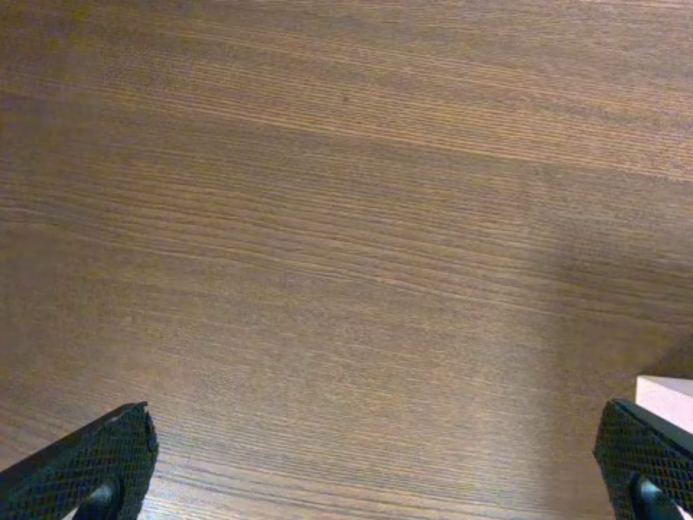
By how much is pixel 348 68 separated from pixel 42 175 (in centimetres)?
25.5

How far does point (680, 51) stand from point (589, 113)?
0.258 ft

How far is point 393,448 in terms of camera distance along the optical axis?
1.072 ft

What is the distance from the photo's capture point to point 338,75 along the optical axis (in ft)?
1.159

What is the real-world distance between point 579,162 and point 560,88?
0.056 metres

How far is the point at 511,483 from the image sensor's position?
31.2 cm

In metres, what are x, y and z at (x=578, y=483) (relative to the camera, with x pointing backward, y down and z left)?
(-0.305, 0.152, -0.158)

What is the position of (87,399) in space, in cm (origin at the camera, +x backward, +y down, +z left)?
(-36.6, 10.5, 19.5)

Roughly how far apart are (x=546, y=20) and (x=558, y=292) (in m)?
0.199

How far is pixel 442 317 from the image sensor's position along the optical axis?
32.8 cm

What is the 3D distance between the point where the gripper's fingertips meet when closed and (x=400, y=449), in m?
0.253

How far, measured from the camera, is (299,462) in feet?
1.104

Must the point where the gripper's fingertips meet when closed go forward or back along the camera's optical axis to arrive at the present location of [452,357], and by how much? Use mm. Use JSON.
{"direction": "forward", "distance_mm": 230}

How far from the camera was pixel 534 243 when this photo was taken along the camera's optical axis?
0.321m

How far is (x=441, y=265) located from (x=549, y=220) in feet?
0.271

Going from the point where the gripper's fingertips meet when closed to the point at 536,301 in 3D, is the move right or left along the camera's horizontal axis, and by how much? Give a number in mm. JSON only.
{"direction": "right", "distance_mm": 127}

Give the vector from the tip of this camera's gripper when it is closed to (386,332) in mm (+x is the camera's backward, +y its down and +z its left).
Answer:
(-238, 18, -23)

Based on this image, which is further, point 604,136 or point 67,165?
point 67,165

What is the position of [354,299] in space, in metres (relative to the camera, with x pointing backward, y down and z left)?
(-0.339, 0.029, -0.006)

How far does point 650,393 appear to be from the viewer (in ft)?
0.947

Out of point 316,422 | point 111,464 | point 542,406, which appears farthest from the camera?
point 316,422

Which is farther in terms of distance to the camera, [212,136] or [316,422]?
[212,136]

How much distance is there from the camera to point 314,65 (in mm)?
357

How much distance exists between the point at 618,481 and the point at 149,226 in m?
0.354

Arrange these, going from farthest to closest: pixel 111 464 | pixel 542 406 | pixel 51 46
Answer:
pixel 51 46, pixel 542 406, pixel 111 464

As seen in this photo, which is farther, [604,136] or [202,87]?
[202,87]

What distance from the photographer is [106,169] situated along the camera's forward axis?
1.238 ft
